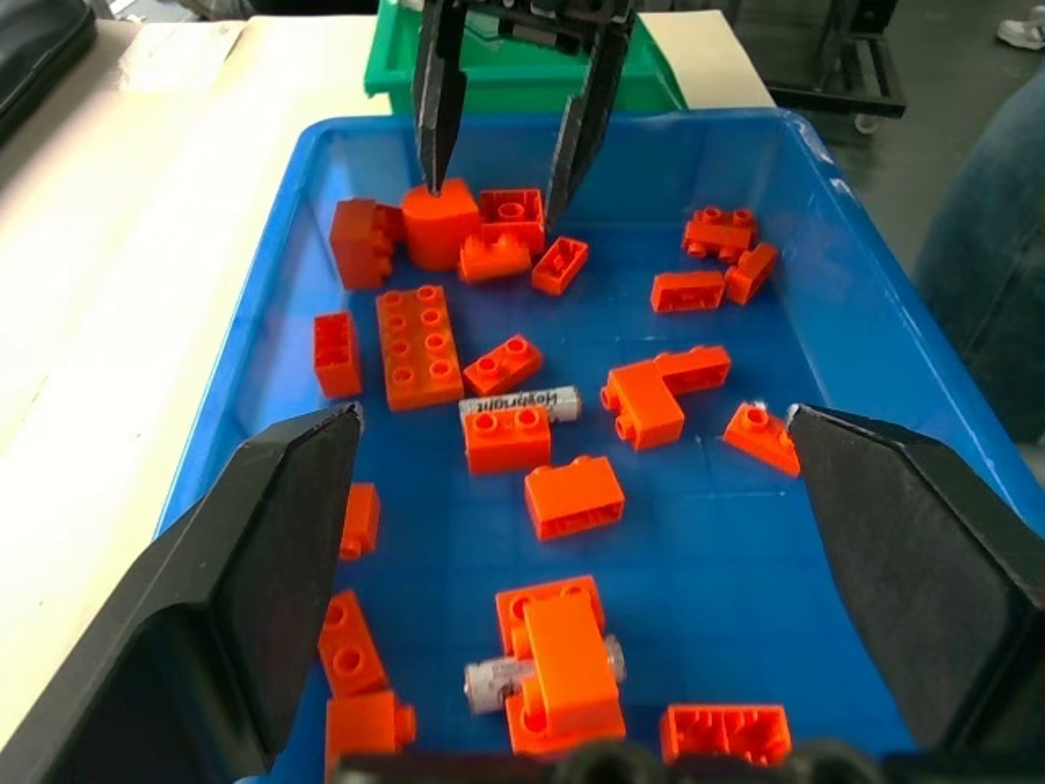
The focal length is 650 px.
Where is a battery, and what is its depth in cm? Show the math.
Pixel: (560, 400)
Endpoints: (459, 403), (580, 403)
Apparent size = 580 - 459 = 121 px
True size ~ 4.5 cm
Depth = focal length * true size / apparent size = 650 * 4.5 / 121 = 24.2 cm
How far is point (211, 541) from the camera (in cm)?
6.3
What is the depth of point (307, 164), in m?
0.27
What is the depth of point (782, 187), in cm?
29.6
